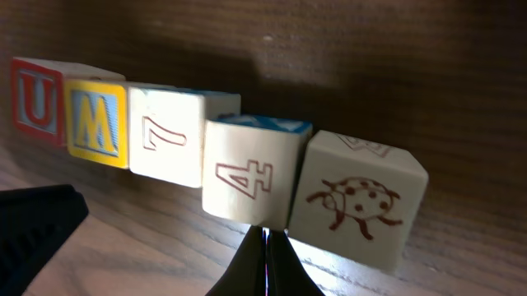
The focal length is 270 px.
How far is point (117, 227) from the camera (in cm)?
14.4
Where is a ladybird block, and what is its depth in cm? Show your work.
Location: (363, 182)
Edge pixels: (300, 179), (413, 217)
Size in pixels = sqrt((413 - 300)**2 + (217 - 179)**2) = 119 px
Physical size ~ 2.9 cm
Depth = focal length * physical size / size in pixels = 270 * 2.9 / 119 = 6.6 cm
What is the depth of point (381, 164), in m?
0.066
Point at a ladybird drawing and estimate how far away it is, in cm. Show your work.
Location: (357, 197)
Edge pixels: (311, 194), (386, 213)
Size in pixels = sqrt((386 - 311)**2 + (213 - 194)**2) = 77 px
Physical size ~ 1.9 cm
Depth = focal length * physical size / size in pixels = 270 * 1.9 / 77 = 6.7 cm
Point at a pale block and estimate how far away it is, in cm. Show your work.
Location: (255, 144)
Edge pixels: (204, 156), (295, 177)
Size in pixels = sqrt((295 - 204)**2 + (177 - 156)**2) = 93 px
Physical size ~ 2.8 cm
Depth = focal length * physical size / size in pixels = 270 * 2.8 / 93 = 8.1 cm
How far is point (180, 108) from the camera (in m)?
0.082
